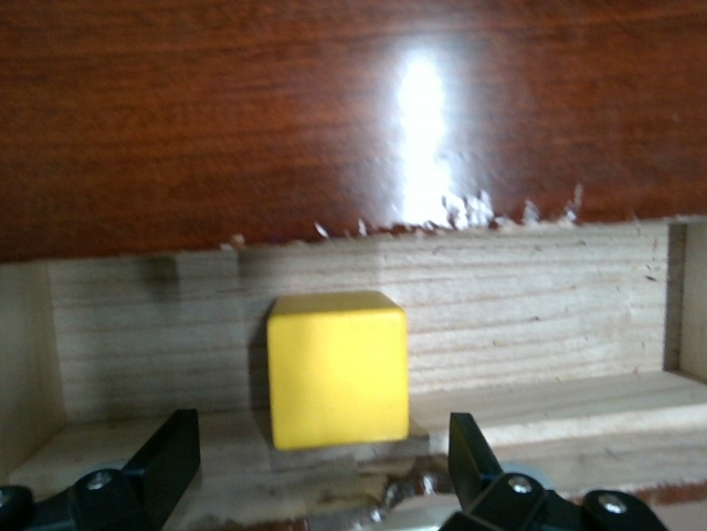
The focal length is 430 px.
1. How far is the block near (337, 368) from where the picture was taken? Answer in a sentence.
It's roughly 15.3 cm from the lens.
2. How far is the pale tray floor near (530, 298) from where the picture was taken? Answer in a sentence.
It's roughly 21.6 cm from the lens.
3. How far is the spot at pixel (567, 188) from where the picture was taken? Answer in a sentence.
It's roughly 11.8 cm from the lens.
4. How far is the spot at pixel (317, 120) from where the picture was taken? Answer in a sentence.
It's roughly 10.8 cm from the lens.
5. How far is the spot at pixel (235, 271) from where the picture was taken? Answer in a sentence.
It's roughly 19.6 cm from the lens.
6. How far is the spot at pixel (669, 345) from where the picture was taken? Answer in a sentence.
It's roughly 22.8 cm from the lens.
